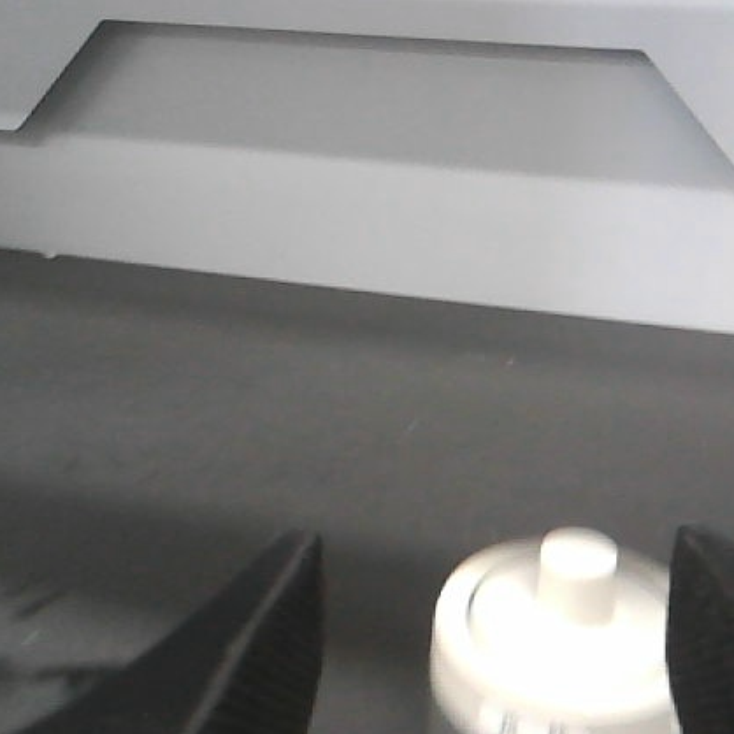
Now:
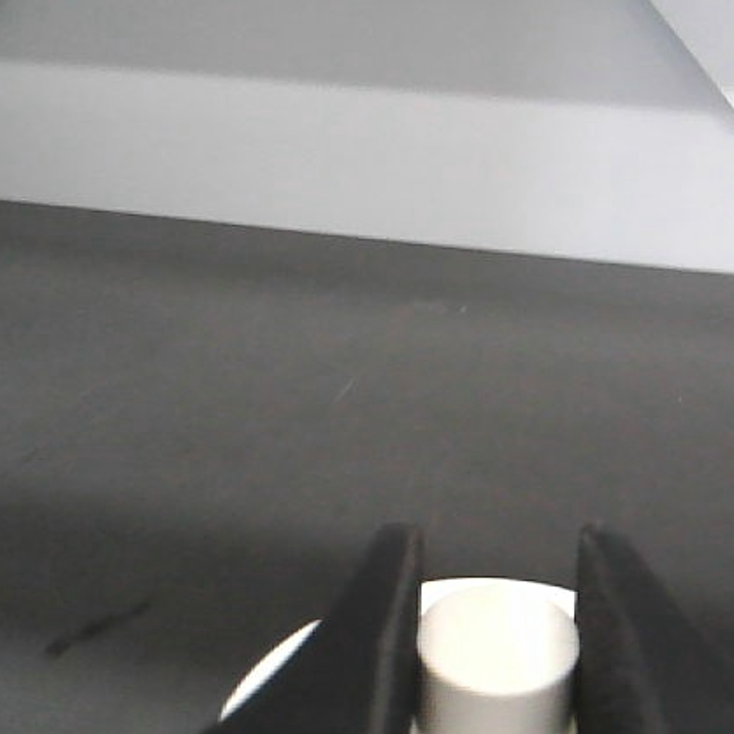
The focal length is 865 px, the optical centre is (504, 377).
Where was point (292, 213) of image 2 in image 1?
[354, 274]
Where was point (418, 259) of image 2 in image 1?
[468, 316]
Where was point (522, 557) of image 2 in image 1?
hidden
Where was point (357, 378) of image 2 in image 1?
[421, 418]
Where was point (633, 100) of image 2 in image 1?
[663, 181]
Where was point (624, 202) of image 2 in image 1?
[654, 270]
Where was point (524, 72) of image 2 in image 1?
[567, 155]
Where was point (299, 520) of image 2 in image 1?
[381, 532]
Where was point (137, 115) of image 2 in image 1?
[222, 186]
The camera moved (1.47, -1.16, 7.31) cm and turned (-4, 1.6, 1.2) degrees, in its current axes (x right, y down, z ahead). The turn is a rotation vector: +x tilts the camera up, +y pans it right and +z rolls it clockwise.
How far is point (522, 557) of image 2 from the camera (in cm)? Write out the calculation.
In image 1: hidden, so can't triangulate
Depth by eye: about 36.2 cm
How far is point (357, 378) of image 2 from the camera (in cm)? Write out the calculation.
In image 1: (421, 418)
Lens distortion: small
With the camera's turn undone = (421, 418) rotated by (4, -1.6, -1.2) degrees = (397, 360)
Shift in x = 397 - 357 = 40 px
Pixels from centre = 397 - 504 = -107 px
Depth = (focal length * move right - pixels from centre * move ahead) / shift = (865 * 1.47 - (-107) * 7.31) / 40 = (1271.55 - (-782.17)) / 40 = 2053.72 / 40 = 51.3 cm
